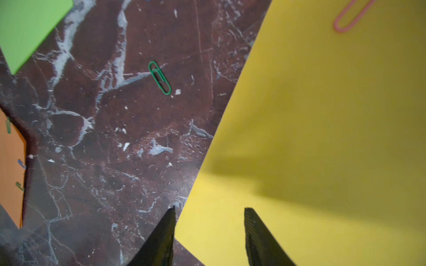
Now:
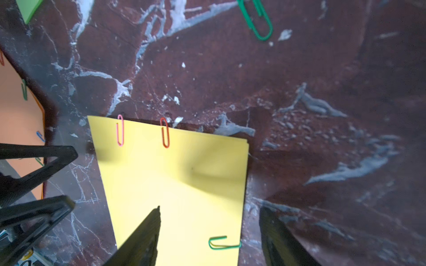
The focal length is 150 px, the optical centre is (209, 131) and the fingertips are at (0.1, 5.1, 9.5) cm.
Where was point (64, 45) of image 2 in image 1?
[43, 91]
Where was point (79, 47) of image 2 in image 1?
[55, 93]
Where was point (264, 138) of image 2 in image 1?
[178, 154]
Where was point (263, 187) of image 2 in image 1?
[183, 187]
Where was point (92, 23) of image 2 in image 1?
[64, 77]
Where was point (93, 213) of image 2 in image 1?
[68, 229]
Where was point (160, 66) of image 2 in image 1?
[111, 108]
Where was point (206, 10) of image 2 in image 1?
[135, 75]
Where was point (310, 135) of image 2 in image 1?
[201, 150]
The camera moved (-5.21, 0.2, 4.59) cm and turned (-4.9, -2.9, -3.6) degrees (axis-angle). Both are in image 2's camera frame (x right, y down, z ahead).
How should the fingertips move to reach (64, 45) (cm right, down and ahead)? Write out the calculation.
Same point in image 1: (43, 91)
Lens distortion: small
With the camera's turn undone = (43, 91) rotated by (4.9, 2.9, 3.6) degrees = (58, 69)
Disparity in y = 69 - 45 = 24 px
Pixels from centre = 69 - 131 = -62 px
Depth = (focal length * move down - pixels from centre * move ahead) / disparity = (150 * 0.2 - (-62) * 4.59) / 24 = (30 - (-284.58)) / 24 = 314.58 / 24 = 13.1 cm
Right of the camera ≈ -12.7 cm
Down from the camera ≈ -7.0 cm
Offset = (right, down, depth) - fingertips = (-12.7, -7.0, 13.1) - (0.1, 5.1, 9.5) = (-12.8, -12.1, 3.6) cm
Would closing now pinch that exact spot? no
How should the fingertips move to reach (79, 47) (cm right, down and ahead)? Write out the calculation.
Same point in image 1: (55, 93)
Lens distortion: small
With the camera's turn undone = (55, 93) rotated by (4.9, 2.9, 3.6) degrees = (69, 72)
Disparity in y = 72 - 47 = 25 px
Pixels from centre = 72 - 131 = -59 px
Depth = (focal length * move down - pixels from centre * move ahead) / disparity = (150 * 0.2 - (-59) * 4.59) / 25 = (30 - (-270.81)) / 25 = 300.81 / 25 = 12.0 cm
Right of the camera ≈ -10.4 cm
Down from the camera ≈ -6.3 cm
Offset = (right, down, depth) - fingertips = (-10.4, -6.3, 12.0) - (0.1, 5.1, 9.5) = (-10.5, -11.4, 2.5) cm
Would closing now pinch that exact spot? no
